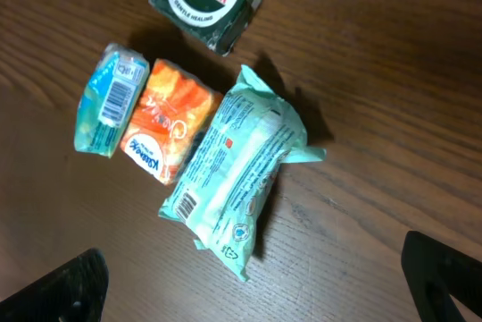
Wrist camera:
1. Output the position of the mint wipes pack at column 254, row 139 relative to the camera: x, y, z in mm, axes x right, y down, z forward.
(6, -12, 173)
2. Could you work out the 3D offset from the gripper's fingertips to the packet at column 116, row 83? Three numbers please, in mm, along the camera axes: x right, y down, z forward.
(-86, -85, 98)
